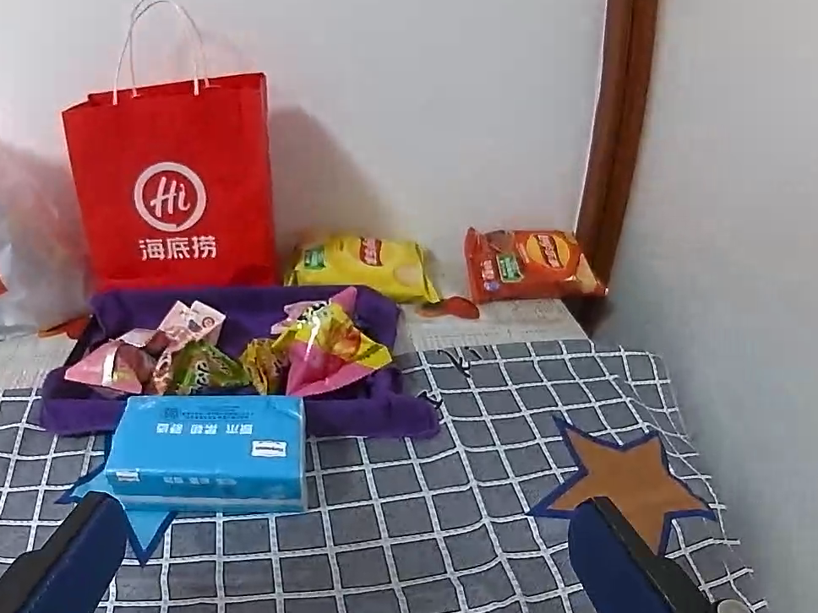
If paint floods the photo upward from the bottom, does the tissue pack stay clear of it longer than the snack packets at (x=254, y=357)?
No
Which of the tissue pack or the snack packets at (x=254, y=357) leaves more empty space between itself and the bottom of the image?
The snack packets
